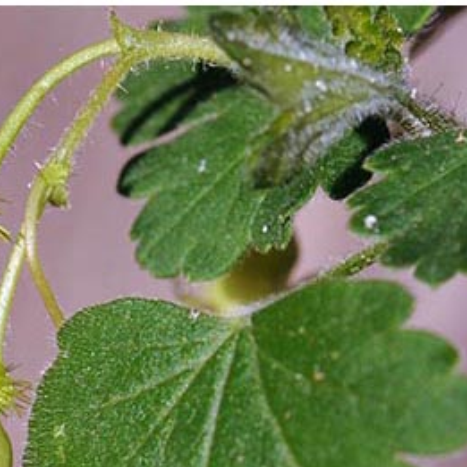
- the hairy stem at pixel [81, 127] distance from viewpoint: 9.2 cm
